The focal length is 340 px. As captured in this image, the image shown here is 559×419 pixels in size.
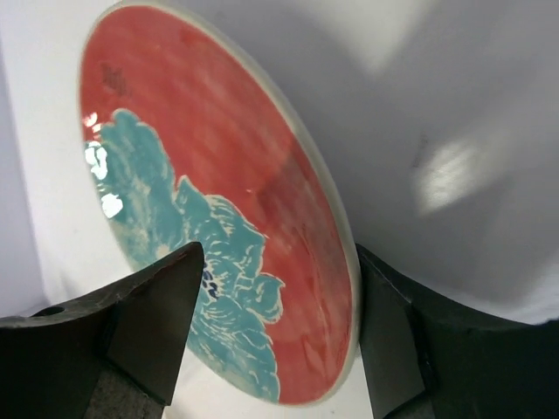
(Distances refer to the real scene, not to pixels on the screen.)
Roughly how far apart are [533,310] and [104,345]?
0.124 m

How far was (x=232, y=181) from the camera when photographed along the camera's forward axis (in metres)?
0.159

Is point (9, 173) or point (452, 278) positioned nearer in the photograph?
point (452, 278)

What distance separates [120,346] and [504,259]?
114mm

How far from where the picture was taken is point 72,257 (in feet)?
1.625

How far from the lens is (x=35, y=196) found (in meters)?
0.495

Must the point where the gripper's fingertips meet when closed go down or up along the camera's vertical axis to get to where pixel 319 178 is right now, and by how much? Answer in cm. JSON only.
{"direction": "up", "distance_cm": 2.9}

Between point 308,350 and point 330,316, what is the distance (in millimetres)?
29

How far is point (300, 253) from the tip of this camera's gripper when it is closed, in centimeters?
1.3

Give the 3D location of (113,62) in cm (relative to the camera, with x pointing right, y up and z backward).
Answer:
(-9.0, 7.5, -17.6)

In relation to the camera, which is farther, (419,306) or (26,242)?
(26,242)

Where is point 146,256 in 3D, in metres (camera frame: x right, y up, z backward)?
(-0.100, -0.035, -0.243)

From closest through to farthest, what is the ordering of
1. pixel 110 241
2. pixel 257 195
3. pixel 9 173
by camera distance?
pixel 257 195 → pixel 110 241 → pixel 9 173

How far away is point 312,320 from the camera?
0.500 ft

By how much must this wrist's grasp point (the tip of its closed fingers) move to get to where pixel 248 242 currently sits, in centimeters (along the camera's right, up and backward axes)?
(-1.3, 0.2, -2.0)

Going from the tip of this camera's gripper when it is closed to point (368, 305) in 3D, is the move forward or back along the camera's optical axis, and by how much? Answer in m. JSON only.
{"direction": "back", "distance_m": 0.037}

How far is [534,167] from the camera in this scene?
9.5cm

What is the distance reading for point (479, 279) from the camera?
0.385 ft

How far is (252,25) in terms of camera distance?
13.7 centimetres

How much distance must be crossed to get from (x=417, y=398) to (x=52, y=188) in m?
0.475

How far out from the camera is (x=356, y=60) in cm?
11.5

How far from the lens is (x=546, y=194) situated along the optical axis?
95 mm

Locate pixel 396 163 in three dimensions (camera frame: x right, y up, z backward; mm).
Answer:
(39, 15, -121)

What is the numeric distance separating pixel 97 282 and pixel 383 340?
1.523 feet

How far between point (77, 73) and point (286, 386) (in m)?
0.259

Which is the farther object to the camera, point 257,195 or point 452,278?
point 257,195

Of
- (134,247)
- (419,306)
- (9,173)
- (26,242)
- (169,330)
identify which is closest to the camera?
(419,306)
